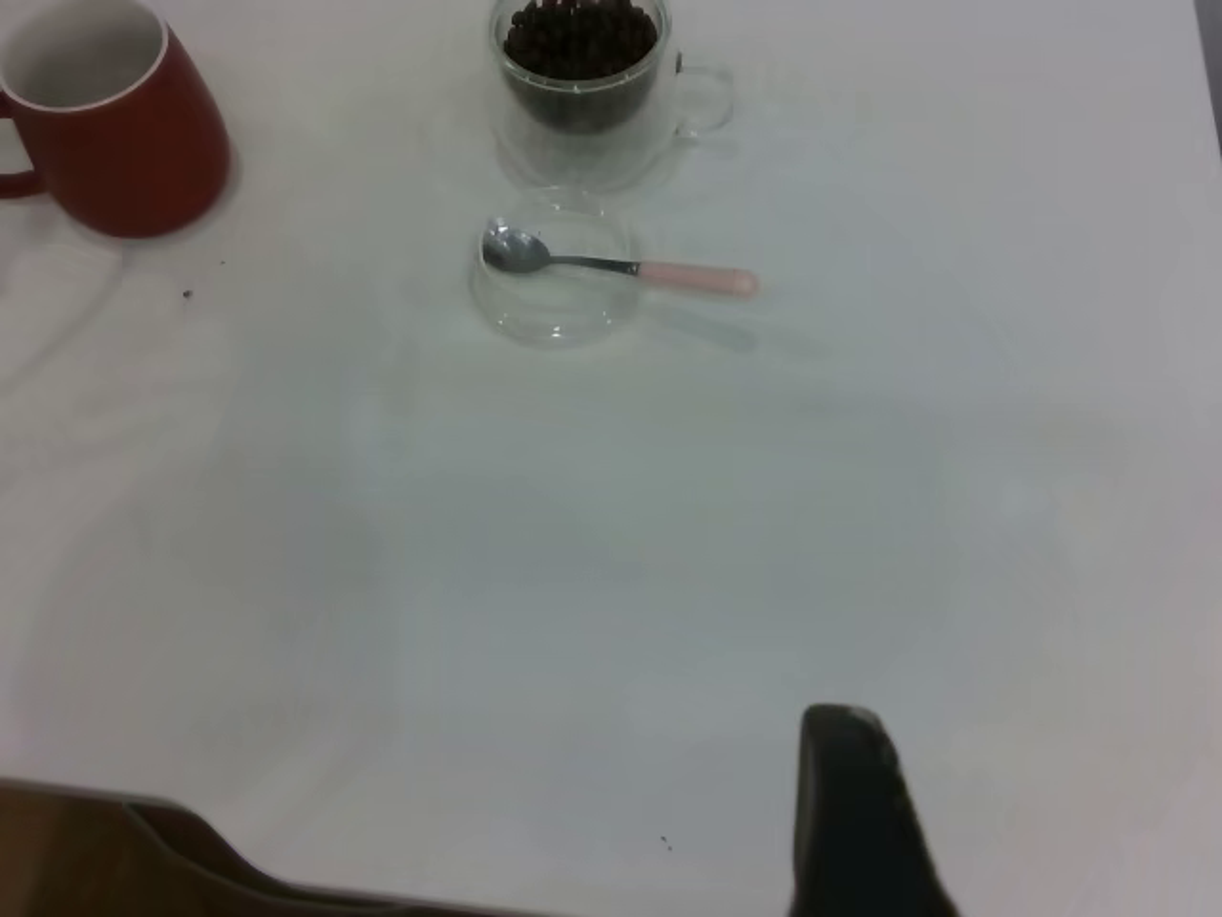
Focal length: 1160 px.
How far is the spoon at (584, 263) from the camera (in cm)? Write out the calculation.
True size ~ 13.5 cm
Endpoints: (482, 242), (749, 297)
Apparent size = sqrt((749 - 482)**2 + (297 - 242)**2) = 273 px
Depth = focal length * true size / apparent size = 1160 * 13.5 / 273 = 57.4 cm
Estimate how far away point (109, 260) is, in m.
0.583
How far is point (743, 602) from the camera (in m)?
0.490
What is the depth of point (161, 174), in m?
0.557
